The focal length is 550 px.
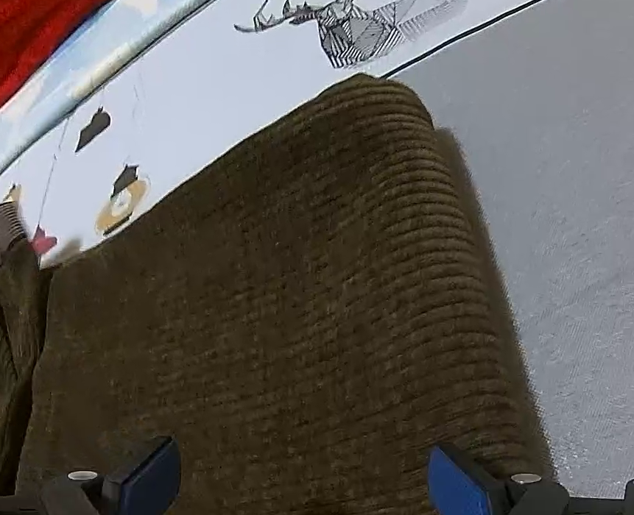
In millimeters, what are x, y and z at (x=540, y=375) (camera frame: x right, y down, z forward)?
(91, 46, 208)

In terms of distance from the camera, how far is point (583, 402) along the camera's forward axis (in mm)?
192

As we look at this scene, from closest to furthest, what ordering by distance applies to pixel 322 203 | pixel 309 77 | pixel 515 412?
1. pixel 515 412
2. pixel 322 203
3. pixel 309 77

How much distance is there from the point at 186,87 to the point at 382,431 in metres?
0.422

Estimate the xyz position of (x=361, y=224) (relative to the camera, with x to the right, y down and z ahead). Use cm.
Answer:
(2.1, -1.5, 25.4)

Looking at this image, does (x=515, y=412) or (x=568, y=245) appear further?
(x=568, y=245)

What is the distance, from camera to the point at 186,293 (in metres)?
0.304

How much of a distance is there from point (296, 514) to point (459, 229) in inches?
5.50

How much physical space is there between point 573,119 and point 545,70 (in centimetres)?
4.6

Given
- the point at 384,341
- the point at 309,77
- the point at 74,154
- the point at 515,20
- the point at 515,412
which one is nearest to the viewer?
the point at 515,412

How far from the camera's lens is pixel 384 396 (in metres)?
0.213

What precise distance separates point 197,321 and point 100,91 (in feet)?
1.642

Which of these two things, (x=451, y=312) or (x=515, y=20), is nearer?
(x=451, y=312)

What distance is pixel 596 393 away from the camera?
0.191 metres

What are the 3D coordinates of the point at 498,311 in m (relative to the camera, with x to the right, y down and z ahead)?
(0.080, 0.023, 0.233)

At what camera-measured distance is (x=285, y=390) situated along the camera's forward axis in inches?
9.60

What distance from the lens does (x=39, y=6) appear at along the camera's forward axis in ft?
2.719

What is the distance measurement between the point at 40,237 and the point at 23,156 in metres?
0.266

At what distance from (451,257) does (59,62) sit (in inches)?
34.39

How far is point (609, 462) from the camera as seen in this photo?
0.174 m

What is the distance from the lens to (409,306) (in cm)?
22.3

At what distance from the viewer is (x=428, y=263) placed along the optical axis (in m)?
0.227

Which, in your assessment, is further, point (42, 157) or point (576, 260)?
point (42, 157)
